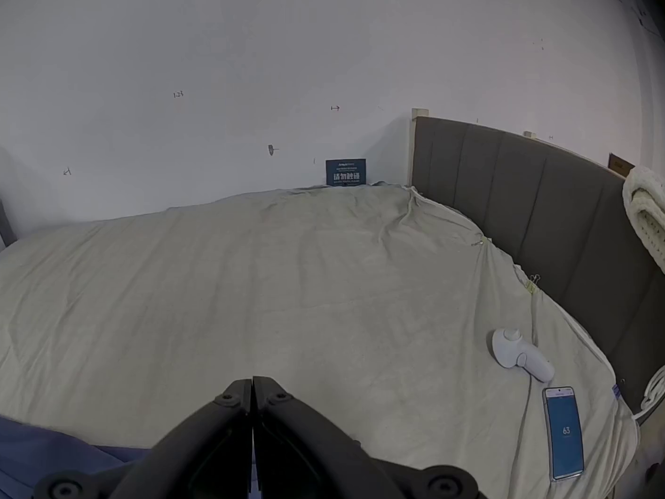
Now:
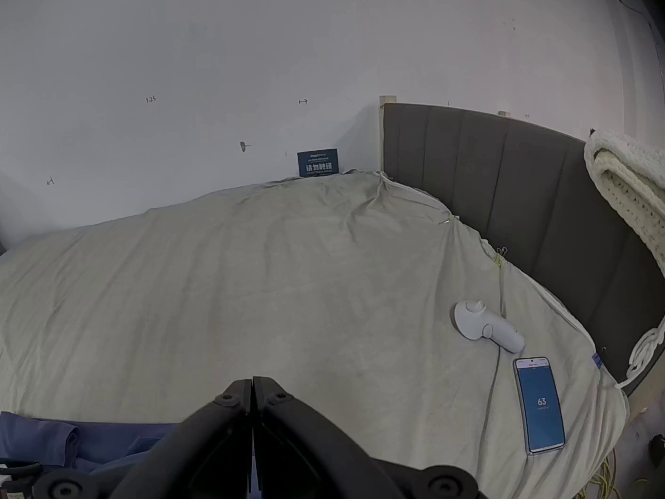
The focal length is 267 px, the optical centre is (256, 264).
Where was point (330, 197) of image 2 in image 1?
[361, 209]
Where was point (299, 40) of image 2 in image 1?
[335, 45]
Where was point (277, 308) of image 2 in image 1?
[315, 326]
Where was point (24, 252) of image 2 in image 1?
[36, 243]
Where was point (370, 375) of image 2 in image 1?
[413, 403]
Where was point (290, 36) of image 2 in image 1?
[325, 41]
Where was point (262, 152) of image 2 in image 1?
[290, 157]
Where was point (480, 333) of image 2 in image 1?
[515, 362]
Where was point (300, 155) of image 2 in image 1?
[328, 163]
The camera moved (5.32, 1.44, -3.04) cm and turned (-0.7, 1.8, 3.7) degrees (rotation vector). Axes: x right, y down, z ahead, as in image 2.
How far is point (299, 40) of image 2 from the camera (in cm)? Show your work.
Same point in image 1: (335, 45)
Lens distortion: too large to triangulate
Depth ≈ 80.9 cm
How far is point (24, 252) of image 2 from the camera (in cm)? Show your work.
Same point in image 1: (36, 243)
Lens distortion: too large to triangulate
Depth ≈ 97.2 cm
